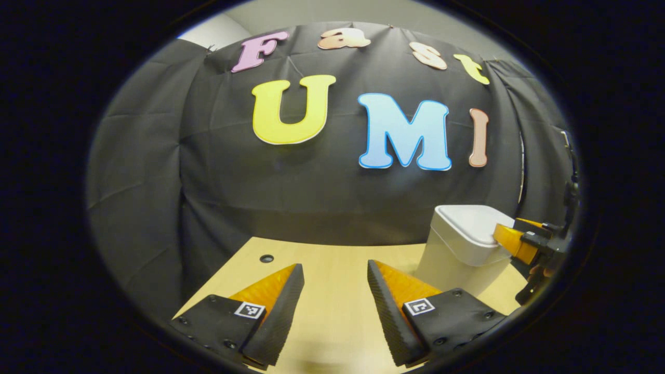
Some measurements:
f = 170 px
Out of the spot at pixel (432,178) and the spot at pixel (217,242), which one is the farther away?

Looks like the spot at pixel (217,242).

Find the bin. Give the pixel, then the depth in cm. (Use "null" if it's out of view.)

(457,249), 22.2cm

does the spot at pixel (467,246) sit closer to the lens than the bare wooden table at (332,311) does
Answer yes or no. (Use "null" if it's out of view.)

yes

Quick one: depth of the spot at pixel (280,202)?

Around 63.4cm.

